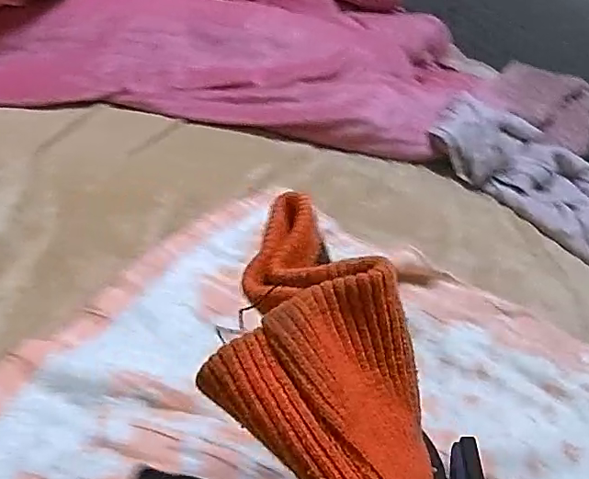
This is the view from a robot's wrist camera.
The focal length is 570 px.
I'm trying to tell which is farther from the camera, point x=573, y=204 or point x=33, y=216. Point x=573, y=204.
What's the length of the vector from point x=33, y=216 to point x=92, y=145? 163 millimetres.
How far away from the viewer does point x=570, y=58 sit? 1737 millimetres.
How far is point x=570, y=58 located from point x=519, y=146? 1016 millimetres.
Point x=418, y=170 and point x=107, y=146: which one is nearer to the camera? Point x=107, y=146.
